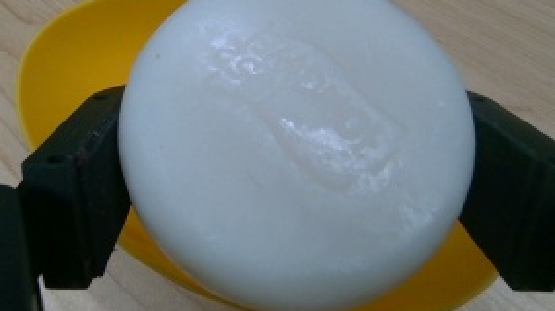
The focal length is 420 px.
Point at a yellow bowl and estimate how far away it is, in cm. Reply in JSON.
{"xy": [84, 49], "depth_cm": 12.2}
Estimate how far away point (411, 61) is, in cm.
7.3
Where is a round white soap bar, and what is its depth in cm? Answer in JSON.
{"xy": [296, 131], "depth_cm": 6.7}
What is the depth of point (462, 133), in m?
0.07
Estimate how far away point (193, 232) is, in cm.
6.4
